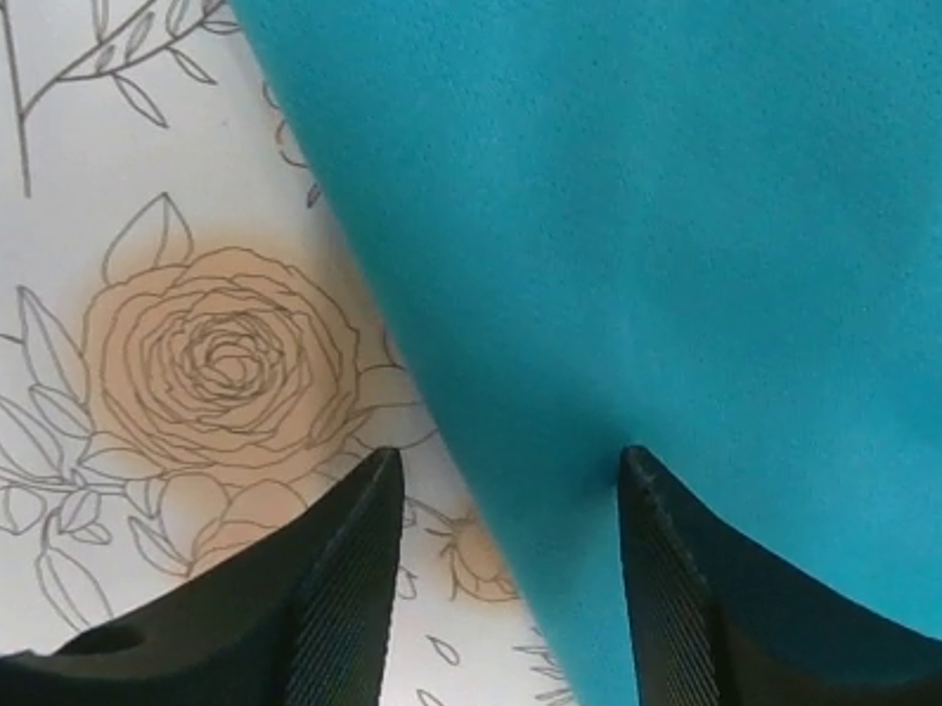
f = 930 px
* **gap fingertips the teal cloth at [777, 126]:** 0.065 m
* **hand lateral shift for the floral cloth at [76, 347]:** Left 0.063 m
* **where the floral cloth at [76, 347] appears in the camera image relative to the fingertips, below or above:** Above
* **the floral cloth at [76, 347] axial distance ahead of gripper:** 0.005 m
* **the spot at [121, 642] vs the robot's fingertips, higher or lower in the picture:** Lower
